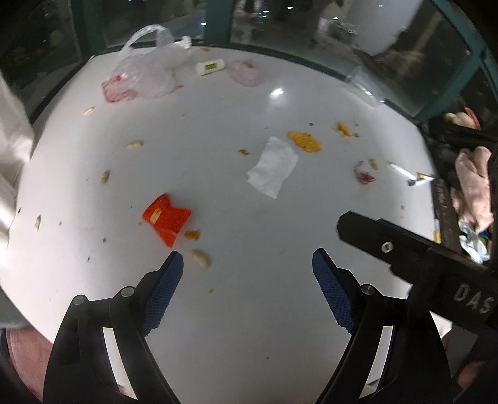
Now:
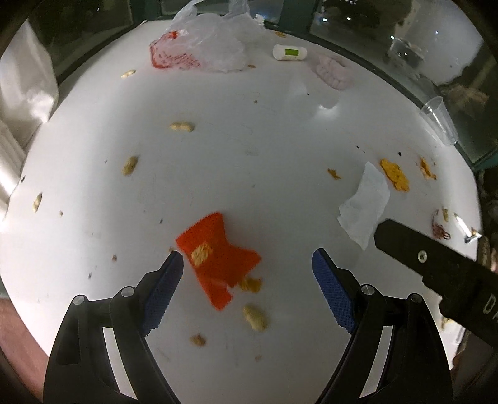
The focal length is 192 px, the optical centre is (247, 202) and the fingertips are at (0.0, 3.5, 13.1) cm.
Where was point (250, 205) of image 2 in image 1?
[185, 185]
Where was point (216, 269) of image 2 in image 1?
[165, 222]
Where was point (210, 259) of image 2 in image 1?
[160, 216]
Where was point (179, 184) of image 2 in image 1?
[139, 182]
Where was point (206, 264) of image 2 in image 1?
[158, 220]
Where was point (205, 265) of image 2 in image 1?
[158, 221]
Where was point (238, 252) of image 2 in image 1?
[179, 210]
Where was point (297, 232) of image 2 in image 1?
[219, 196]
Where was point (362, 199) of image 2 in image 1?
[267, 164]
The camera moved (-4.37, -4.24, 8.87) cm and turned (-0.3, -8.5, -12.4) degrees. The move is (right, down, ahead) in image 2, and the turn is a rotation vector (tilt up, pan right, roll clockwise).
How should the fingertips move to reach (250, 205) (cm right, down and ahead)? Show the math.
Match in image 1: (185, 185)
Lens distortion: too large to triangulate
Depth by eye ≈ 17.9 cm
Right of the camera = (x - centre x) · depth / focal length = (250 - 247) · 17.9 / 192 = 0.3 cm
Down from the camera = (y - centre y) · depth / focal length = (205 - 202) · 17.9 / 192 = 0.3 cm
From the fingertips = (right, down, depth) - fingertips = (0.3, 0.3, 17.9) - (0.0, 3.5, 13.1) = (0.3, -3.2, 4.8) cm
Between the fingers? no
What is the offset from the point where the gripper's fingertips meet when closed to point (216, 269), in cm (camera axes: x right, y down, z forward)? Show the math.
Match in image 1: (165, 222)
Lens distortion: small
With the camera's turn undone = (165, 222) rotated by (0.3, 8.5, 12.4) degrees = (195, 206)
Shift in y = 206 - 269 = -63 px
Pixels from centre = 206 - 202 = 4 px
Depth = (focal length · move down - pixels from centre · move ahead) / shift = (192 · (-4.24) - 4 · 8.87) / (-63) = (-814.08 - 35.48) / (-63) = -849.56 / (-63) = 13.5 cm
Right of the camera ≈ -2.3 cm
Down from the camera ≈ 5.0 cm
From the fingertips = (right, down, depth) - fingertips = (-2.3, 5.0, 13.5) - (0.0, 3.5, 13.1) = (-2.3, 1.5, 0.4) cm
Between the fingers? maybe
